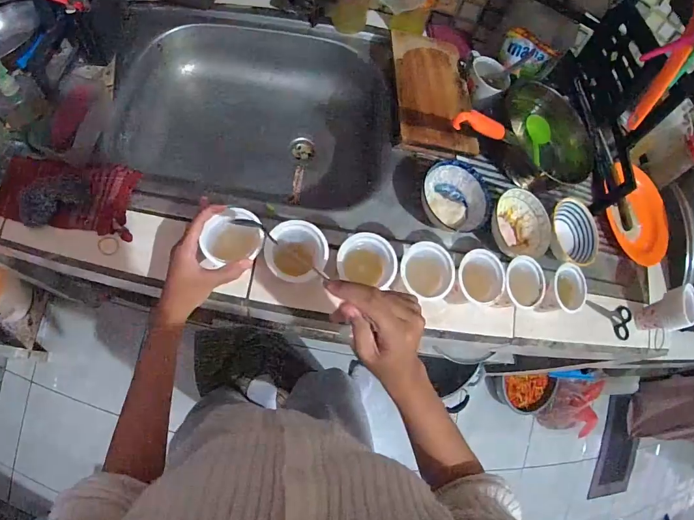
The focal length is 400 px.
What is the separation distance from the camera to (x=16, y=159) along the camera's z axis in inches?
16.85

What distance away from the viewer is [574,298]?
0.541 meters

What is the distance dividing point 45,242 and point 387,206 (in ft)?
1.678

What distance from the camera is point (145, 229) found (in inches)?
19.41

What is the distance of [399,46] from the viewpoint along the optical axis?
0.620m

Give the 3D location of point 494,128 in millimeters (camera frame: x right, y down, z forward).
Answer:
(203, -162, 484)

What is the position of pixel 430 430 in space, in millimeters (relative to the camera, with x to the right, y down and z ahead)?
(95, 172, 381)

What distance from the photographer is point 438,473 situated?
0.395 m

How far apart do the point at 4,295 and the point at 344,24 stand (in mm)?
1226

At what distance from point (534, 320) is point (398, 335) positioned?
0.365 m

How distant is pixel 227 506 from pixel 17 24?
760 millimetres

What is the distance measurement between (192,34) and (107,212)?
17.77 inches

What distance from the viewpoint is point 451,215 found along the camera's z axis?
601 mm

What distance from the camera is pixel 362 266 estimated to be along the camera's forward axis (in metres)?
0.509

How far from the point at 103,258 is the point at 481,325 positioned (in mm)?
544

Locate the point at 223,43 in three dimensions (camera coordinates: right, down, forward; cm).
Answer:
(-23.6, -45.3, 71.9)

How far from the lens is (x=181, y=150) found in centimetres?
69.1

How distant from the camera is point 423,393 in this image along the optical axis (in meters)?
0.375
